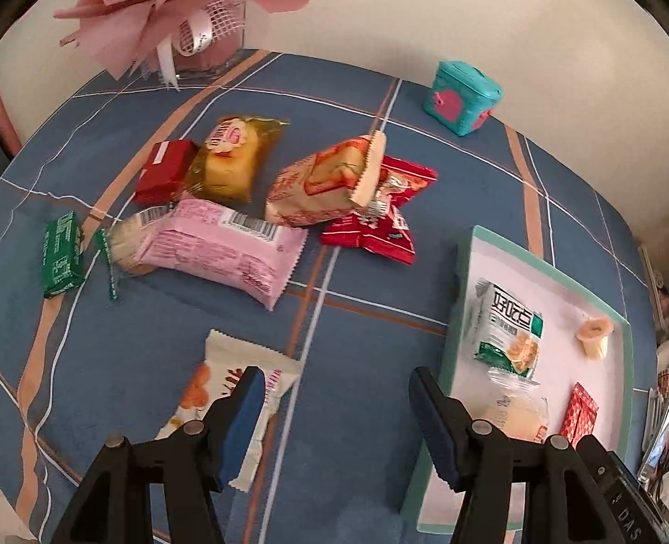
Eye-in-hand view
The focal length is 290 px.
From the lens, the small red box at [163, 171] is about 8 inches away.
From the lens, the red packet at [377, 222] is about 8 inches away.
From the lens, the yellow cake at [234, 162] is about 8 inches away.
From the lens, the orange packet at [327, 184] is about 6 inches away.
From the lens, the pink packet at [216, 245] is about 6 inches away.
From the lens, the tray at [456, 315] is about 7 inches away.
